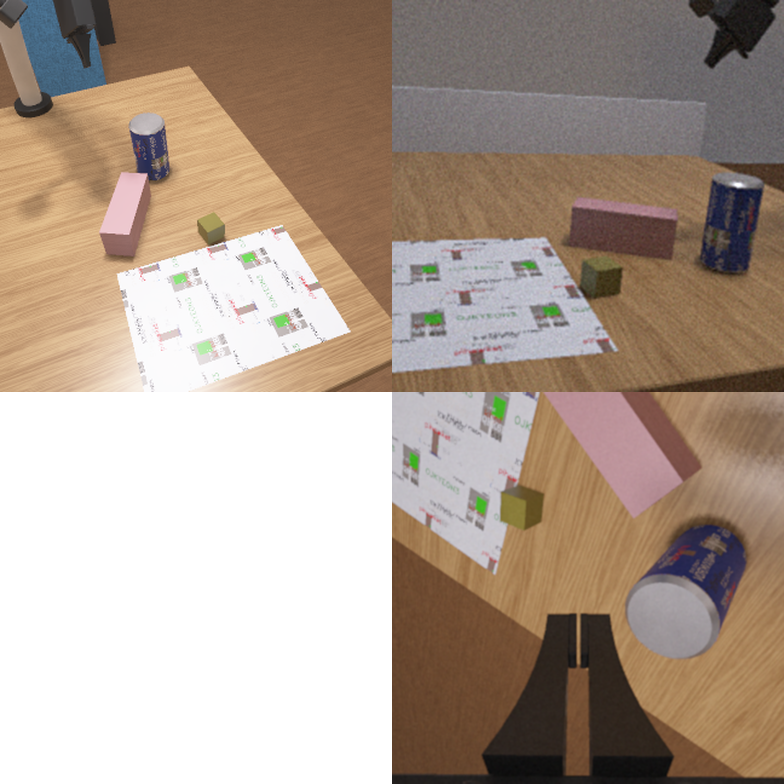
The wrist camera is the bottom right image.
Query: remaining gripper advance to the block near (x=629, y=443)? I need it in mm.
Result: 208 mm
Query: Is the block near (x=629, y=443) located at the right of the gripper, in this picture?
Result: yes
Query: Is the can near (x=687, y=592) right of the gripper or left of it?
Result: right
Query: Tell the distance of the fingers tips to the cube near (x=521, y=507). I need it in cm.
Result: 30.3 cm
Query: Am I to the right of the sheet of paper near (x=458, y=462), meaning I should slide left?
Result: yes
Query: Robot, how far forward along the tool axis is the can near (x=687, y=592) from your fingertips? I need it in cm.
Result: 10.2 cm
